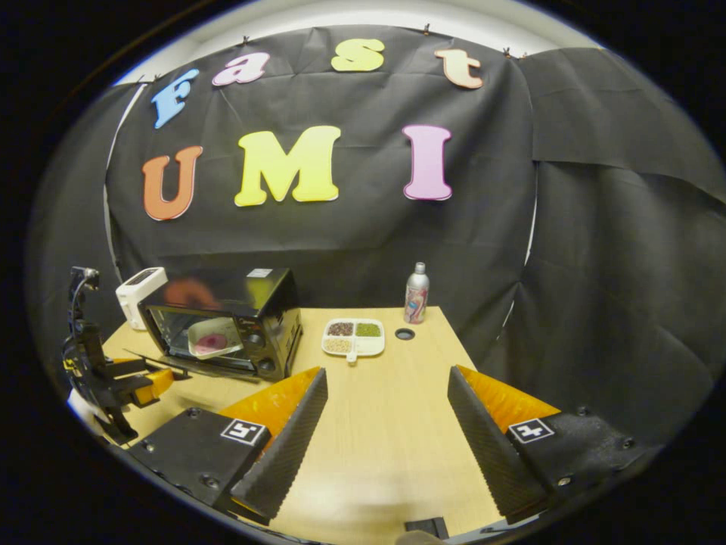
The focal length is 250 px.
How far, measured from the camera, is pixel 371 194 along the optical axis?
0.687 metres

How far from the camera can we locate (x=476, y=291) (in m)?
0.813

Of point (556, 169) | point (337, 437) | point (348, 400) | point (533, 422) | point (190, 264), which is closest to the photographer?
point (533, 422)

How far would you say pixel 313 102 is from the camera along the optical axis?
57.4 cm

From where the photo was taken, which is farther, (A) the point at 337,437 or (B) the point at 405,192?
(B) the point at 405,192

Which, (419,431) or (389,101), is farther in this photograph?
(389,101)

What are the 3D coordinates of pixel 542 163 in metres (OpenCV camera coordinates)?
(0.620, -0.450, 0.586)

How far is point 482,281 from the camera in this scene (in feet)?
2.627

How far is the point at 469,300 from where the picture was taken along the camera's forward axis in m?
0.829

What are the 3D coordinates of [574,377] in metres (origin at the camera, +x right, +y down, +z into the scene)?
(0.654, 0.374, 0.458)

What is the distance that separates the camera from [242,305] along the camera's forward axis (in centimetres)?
39.9

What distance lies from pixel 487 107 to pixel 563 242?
58.9cm

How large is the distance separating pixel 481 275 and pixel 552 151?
594mm

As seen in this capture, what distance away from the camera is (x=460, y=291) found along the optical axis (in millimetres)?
812

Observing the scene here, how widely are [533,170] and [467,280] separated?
0.545 m

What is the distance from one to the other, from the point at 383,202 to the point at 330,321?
1.423ft

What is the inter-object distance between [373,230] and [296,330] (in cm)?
39.8

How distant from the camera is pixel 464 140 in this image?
0.614 meters

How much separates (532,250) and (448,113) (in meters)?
0.625

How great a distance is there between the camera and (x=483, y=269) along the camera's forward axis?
784 mm

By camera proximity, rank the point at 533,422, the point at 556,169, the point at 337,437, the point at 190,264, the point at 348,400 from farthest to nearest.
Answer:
the point at 190,264 > the point at 556,169 > the point at 348,400 > the point at 337,437 > the point at 533,422

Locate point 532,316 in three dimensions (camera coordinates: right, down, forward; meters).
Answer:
(0.615, 0.182, 0.710)

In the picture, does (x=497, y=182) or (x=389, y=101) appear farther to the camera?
(x=497, y=182)
